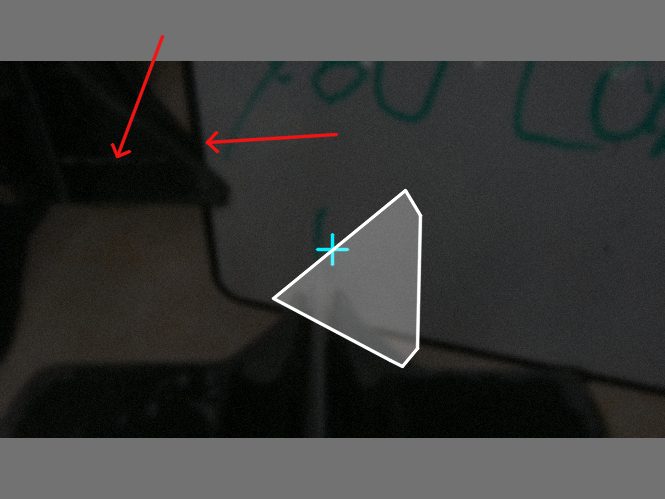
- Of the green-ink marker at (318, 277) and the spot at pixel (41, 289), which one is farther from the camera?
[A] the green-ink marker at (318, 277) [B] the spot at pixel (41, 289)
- [B] the spot at pixel (41, 289)
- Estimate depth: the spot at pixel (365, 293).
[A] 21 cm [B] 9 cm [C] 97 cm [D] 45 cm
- [A] 21 cm
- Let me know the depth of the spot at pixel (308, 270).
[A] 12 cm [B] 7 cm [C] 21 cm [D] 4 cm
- [C] 21 cm
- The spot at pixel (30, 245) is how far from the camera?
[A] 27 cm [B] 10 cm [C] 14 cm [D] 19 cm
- [A] 27 cm
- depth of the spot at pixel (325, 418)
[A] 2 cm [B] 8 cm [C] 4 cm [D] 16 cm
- [B] 8 cm
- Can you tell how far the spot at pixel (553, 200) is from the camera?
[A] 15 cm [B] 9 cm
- [A] 15 cm
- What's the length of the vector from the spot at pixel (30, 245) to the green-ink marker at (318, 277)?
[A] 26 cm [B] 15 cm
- [A] 26 cm
